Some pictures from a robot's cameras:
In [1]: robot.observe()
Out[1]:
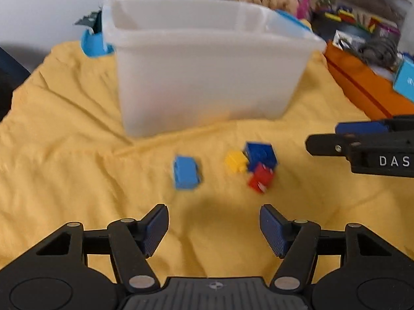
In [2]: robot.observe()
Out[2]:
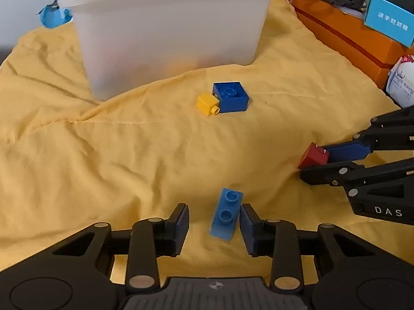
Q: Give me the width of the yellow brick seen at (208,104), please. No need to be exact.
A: 1 in
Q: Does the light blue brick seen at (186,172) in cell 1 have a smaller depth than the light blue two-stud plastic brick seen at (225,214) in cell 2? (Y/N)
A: N
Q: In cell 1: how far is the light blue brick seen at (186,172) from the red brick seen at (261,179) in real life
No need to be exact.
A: 3 in
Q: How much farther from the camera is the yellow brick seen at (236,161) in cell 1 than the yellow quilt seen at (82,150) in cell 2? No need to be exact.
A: 2 in
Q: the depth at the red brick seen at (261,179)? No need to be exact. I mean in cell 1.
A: 9 in
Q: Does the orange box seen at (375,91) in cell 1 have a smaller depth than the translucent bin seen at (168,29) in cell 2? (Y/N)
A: N
